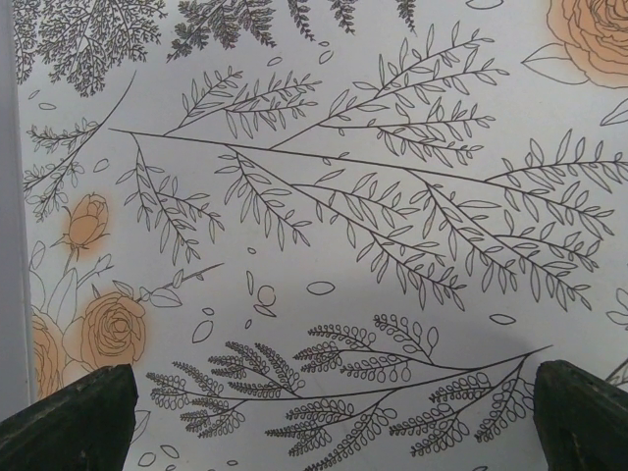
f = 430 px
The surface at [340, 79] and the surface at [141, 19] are 8.2 cm apart.
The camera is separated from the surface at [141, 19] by 15.3 cm.
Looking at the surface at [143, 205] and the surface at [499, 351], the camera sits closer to the surface at [499, 351].
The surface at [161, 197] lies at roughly 14.0 cm from the camera.
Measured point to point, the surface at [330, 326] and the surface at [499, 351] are 4.3 cm apart.
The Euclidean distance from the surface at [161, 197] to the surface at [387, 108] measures 7.7 cm.
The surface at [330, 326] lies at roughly 11.6 cm from the camera.
